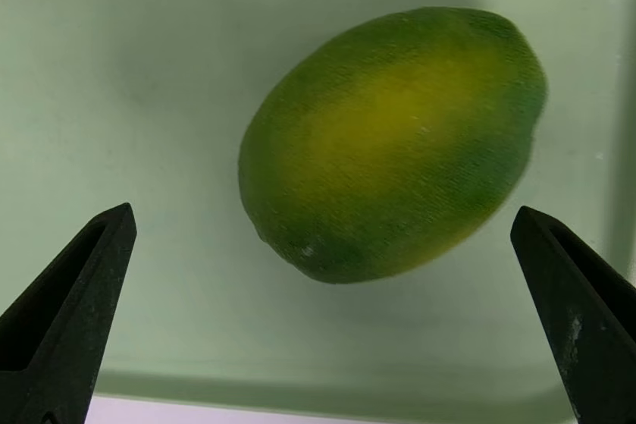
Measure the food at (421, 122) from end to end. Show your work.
Actual size ≈ 7.8 cm
Endpoints: (258, 232), (531, 50)
Apparent size = √((531 - 258)² + (232 - 50)²) = 328 px
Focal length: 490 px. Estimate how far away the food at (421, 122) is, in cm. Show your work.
Distance from the camera = focal length × actual size / apparent size = 490 × 7.8 / 328 = 11.7 cm
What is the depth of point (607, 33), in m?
0.136
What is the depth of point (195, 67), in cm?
17.3
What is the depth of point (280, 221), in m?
0.124
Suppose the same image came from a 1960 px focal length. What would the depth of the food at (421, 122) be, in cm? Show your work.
Distance from the camera = focal length × actual size / apparent size = 1960 × 7.8 / 328 = 46.6 cm
